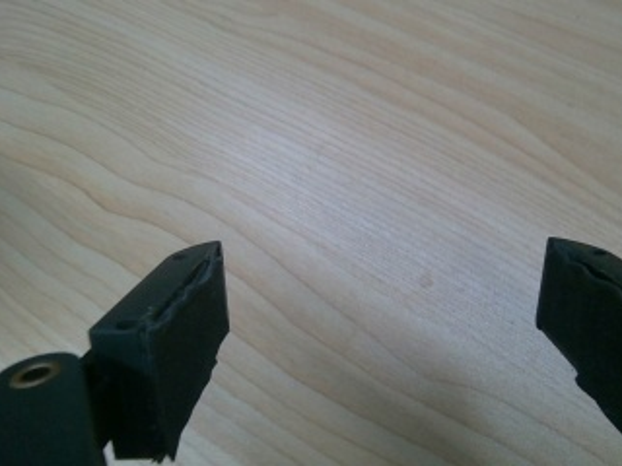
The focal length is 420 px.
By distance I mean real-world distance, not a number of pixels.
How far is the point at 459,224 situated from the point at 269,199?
7.3 centimetres

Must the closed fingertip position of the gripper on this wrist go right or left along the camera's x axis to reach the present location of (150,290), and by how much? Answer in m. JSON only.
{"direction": "left", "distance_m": 0.046}

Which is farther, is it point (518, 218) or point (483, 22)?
point (483, 22)

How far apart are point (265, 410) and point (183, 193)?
8.8 centimetres

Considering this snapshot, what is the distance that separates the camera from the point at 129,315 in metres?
0.068

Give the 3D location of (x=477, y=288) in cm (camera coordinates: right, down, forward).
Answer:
(5.8, 1.9, 14.2)

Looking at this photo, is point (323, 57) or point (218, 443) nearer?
point (218, 443)

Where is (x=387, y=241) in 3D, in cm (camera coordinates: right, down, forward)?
(2.8, 0.3, 15.3)

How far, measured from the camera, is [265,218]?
16.2 centimetres

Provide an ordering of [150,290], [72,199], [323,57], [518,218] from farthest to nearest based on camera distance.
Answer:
[323,57], [72,199], [518,218], [150,290]

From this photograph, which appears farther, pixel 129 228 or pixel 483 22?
pixel 483 22

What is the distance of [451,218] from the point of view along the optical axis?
155mm

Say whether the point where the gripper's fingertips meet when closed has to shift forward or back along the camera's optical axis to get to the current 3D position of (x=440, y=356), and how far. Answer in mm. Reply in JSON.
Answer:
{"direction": "forward", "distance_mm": 22}

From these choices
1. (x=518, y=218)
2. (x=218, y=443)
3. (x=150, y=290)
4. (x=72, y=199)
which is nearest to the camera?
(x=150, y=290)

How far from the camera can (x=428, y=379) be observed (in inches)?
5.13

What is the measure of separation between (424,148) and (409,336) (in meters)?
0.078

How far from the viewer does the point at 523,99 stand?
177 millimetres

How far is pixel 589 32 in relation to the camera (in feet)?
0.628

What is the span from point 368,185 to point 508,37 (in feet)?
0.356

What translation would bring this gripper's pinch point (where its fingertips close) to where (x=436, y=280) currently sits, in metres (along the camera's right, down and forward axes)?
(0.025, 0.010, 0.033)

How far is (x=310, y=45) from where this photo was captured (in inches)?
8.00

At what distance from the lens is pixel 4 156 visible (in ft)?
0.619

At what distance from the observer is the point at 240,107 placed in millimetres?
189

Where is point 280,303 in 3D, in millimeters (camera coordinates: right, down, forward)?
(-10, 24, 147)

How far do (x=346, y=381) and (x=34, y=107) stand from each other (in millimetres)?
183

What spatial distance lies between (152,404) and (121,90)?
0.174 meters

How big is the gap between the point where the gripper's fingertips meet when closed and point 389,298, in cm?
3.7
